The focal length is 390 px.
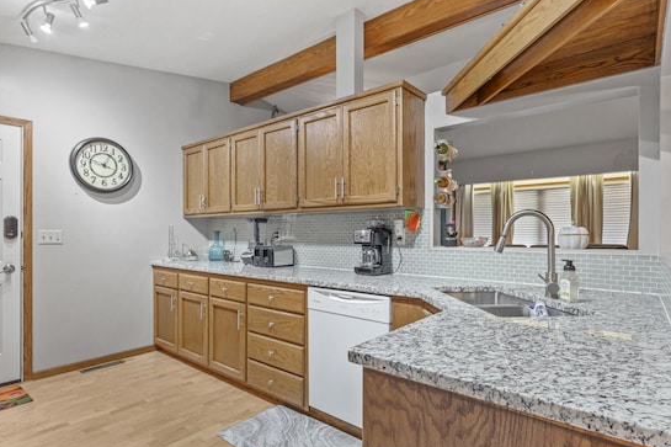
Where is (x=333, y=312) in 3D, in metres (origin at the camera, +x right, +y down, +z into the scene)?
(-0.01, 0.54, 2.37)

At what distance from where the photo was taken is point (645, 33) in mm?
1574

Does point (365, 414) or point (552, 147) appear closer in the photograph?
point (365, 414)

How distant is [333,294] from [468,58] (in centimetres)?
237

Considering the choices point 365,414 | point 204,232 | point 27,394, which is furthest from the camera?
point 204,232

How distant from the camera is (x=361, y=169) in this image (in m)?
2.69

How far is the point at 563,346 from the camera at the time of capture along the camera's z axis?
1009 mm

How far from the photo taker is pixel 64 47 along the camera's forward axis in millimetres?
3293

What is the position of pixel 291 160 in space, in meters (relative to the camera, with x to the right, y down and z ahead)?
(-0.35, -0.50, 3.16)

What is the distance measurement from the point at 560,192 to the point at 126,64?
451cm

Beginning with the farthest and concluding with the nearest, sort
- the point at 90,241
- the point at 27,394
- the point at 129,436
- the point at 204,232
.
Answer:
the point at 204,232 → the point at 90,241 → the point at 27,394 → the point at 129,436

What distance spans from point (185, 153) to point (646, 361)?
4.12 m

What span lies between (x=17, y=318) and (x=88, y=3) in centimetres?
243

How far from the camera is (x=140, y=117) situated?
3.84 m

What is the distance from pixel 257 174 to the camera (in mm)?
3444

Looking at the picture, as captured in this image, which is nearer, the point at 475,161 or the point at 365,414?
the point at 365,414

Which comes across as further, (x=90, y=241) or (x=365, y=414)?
(x=90, y=241)

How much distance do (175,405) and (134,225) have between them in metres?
1.84

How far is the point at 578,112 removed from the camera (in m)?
3.00

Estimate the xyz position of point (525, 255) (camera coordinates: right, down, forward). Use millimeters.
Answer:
(1094, 186, 2231)

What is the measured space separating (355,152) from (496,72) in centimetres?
110

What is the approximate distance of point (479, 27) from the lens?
285cm

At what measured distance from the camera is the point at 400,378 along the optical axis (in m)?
0.91
